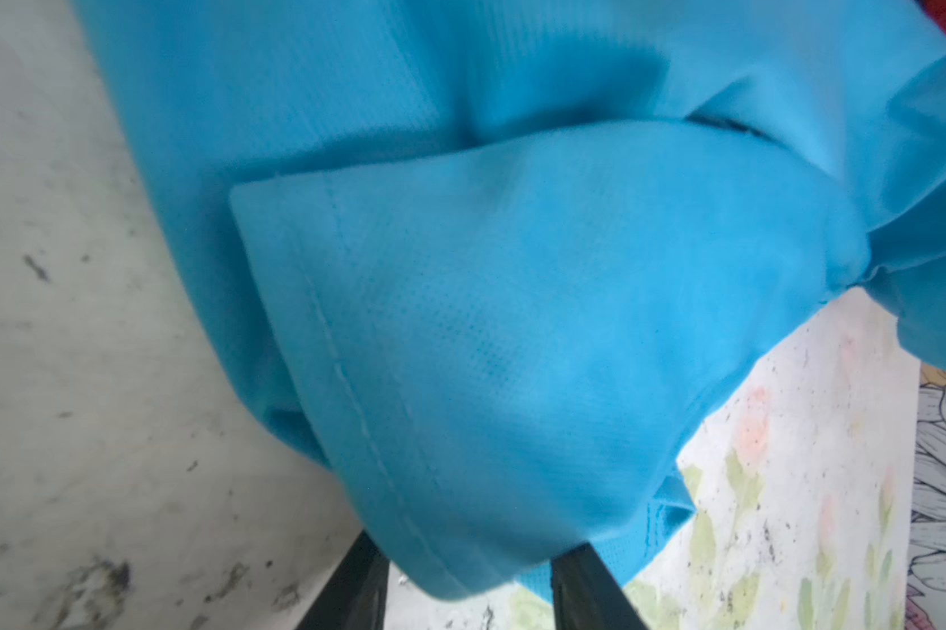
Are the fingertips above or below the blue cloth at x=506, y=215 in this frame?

below

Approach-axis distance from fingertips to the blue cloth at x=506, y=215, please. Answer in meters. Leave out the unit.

0.013

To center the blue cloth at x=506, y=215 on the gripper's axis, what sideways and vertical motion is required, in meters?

right: 0.007 / up: 0.072

